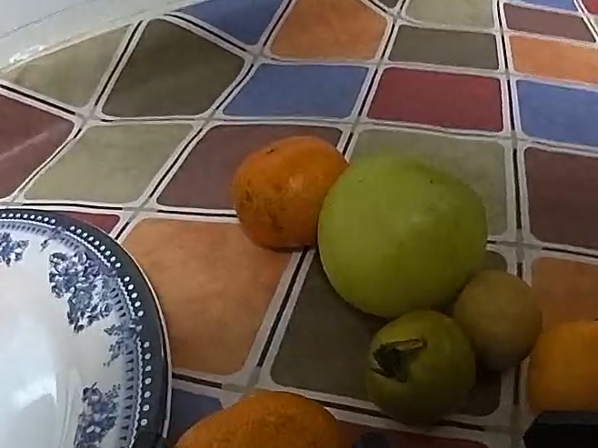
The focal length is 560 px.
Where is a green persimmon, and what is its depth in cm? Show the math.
Position in the image: (418, 365)
Opposite edges: (420, 310), (420, 425)
Apparent span = 425 − 310 = 115 px
Real span ≈ 2.9 cm
Distance from the camera = focal length × real span ÷ apparent span = 560 × 2.9 ÷ 115 = 14.1 cm
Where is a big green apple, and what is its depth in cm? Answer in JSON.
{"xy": [403, 233], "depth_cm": 14.3}
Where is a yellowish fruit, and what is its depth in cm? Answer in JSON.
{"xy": [498, 317], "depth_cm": 13.6}
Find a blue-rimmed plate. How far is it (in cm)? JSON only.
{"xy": [121, 343], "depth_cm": 16.4}
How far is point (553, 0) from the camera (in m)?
0.370
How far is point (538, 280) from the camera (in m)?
0.172
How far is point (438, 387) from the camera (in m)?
0.129
